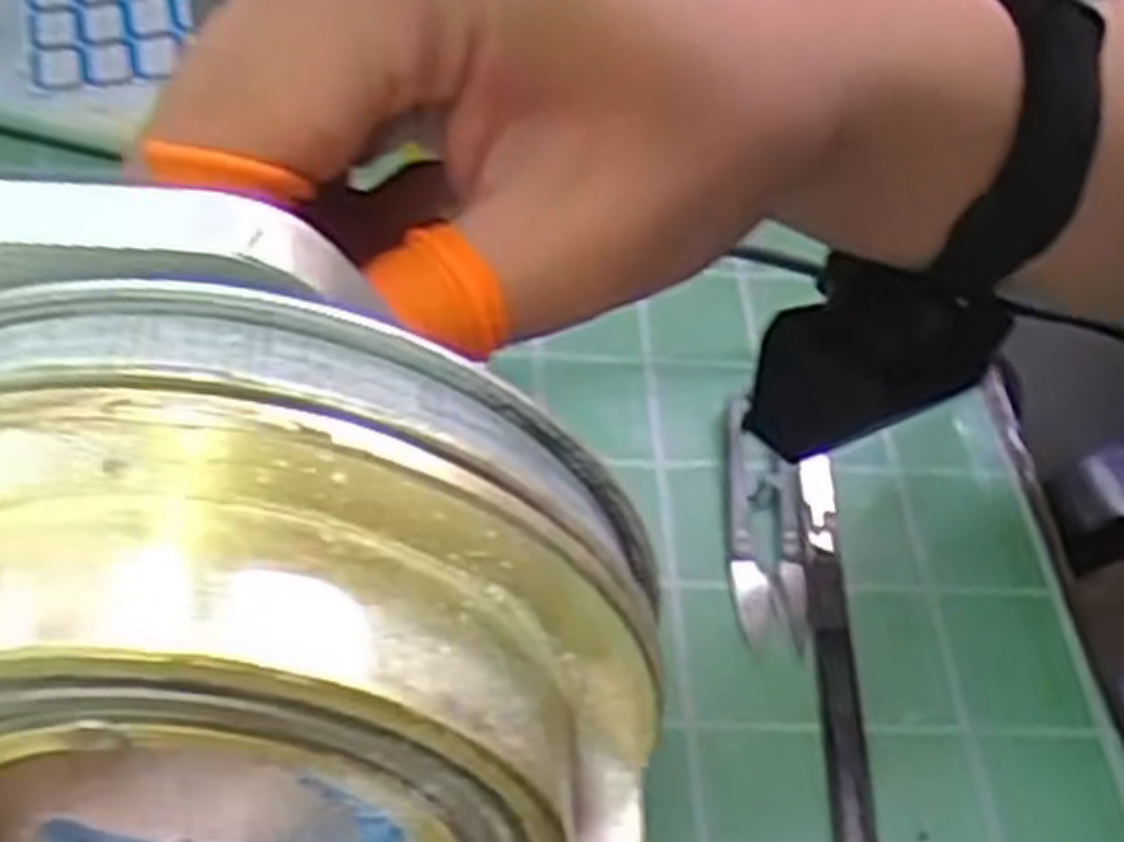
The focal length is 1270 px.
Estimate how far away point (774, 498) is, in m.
0.38
